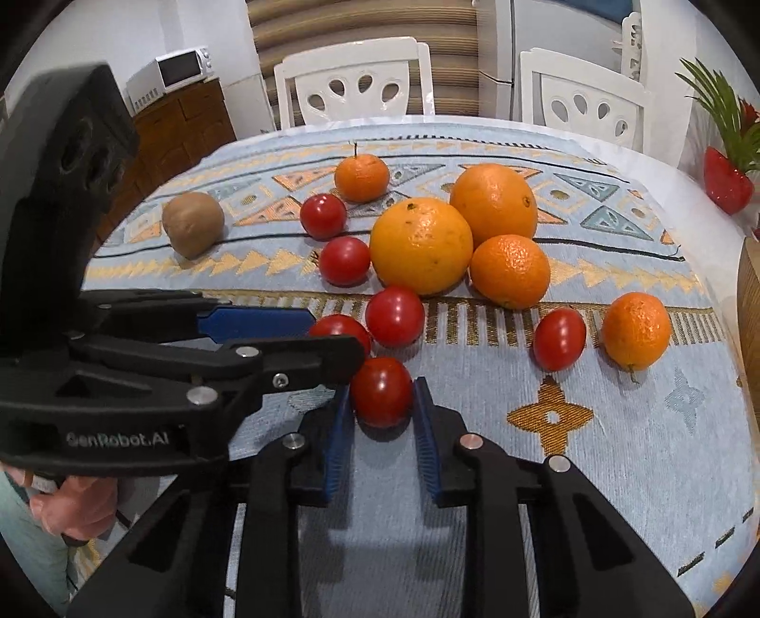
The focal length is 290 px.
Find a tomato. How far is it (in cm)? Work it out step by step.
Pixel: (381, 387)
Opposite edges: (381, 357), (381, 428)
Span in pixels = 428 - 357 = 71 px
True span ≈ 2.8 cm
Distance from the camera = focal length * true span / span in pixels = 290 * 2.8 / 71 = 11.4 cm
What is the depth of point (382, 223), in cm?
14.5
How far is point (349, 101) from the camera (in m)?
0.548
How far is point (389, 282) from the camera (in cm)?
15.0
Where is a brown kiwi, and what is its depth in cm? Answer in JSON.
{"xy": [194, 217], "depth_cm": 19.4}
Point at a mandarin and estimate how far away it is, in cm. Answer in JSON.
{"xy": [510, 269], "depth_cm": 12.8}
